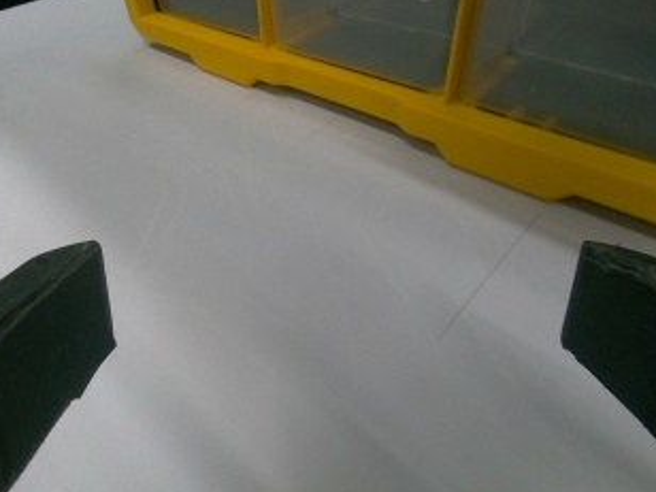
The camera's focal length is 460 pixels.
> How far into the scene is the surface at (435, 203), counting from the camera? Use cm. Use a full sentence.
The depth of the surface at (435, 203) is 21.1 cm.
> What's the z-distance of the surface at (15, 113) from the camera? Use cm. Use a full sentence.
From the viewpoint of this photo, the surface at (15, 113) is 27.9 cm away.
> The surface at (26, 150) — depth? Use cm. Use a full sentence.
The estimated depth of the surface at (26, 150) from the camera is 25.0 cm.
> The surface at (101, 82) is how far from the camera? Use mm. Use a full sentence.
The surface at (101, 82) appears at a camera distance of 307 mm.
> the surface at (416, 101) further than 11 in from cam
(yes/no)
no
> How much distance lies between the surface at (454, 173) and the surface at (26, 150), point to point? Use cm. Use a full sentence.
Between the surface at (454, 173) and the surface at (26, 150), the distance is 23.3 cm.
